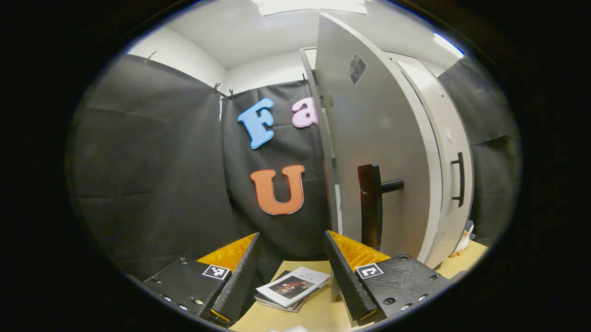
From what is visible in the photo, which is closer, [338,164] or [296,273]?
[338,164]

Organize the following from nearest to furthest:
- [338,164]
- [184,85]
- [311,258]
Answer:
1. [338,164]
2. [184,85]
3. [311,258]

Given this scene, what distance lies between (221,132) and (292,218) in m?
0.723

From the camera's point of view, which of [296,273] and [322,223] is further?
[322,223]

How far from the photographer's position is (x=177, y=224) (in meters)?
0.429

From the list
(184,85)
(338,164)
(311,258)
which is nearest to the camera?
(338,164)

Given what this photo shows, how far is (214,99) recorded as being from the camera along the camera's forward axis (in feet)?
2.332

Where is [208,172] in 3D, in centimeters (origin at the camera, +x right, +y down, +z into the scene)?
(-43.7, 2.6, 65.1)

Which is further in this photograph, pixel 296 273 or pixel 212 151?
pixel 212 151

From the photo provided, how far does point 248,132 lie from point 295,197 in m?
0.526

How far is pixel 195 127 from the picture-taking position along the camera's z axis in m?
0.595

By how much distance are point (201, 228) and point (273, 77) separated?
1.464 meters

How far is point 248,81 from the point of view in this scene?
119.6 cm

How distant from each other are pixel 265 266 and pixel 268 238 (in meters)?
0.268

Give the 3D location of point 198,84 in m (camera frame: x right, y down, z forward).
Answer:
(-0.549, -0.540, 0.572)

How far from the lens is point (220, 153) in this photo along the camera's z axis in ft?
2.467

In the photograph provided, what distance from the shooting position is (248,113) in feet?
2.774

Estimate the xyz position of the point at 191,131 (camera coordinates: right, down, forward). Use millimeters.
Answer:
(-502, -203, 572)

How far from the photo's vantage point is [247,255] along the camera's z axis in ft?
0.304

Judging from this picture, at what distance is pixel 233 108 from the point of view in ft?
2.800

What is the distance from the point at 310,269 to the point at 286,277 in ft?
0.397

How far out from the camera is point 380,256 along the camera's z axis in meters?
0.077

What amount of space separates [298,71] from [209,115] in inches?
38.24
